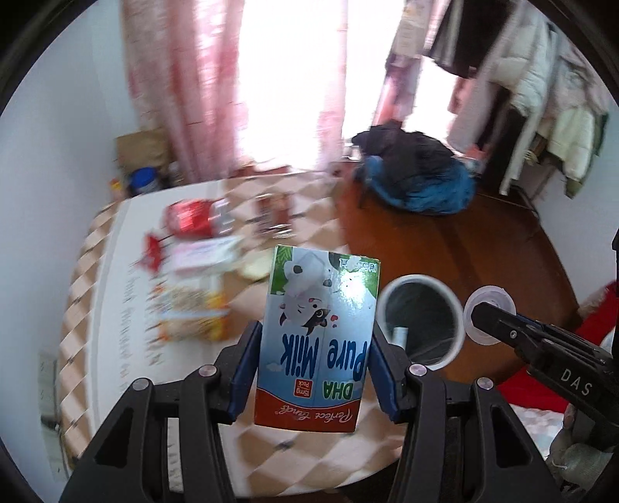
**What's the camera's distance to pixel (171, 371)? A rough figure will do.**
Around 26 centimetres.

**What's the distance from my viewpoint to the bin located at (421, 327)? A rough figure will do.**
Around 65 centimetres.

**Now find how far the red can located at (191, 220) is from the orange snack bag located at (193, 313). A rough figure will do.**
Around 15 centimetres.

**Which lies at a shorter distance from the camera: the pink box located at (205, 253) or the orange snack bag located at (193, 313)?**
The orange snack bag.

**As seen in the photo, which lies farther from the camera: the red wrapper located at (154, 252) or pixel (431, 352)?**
Pixel (431, 352).

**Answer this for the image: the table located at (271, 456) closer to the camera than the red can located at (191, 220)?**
Yes.

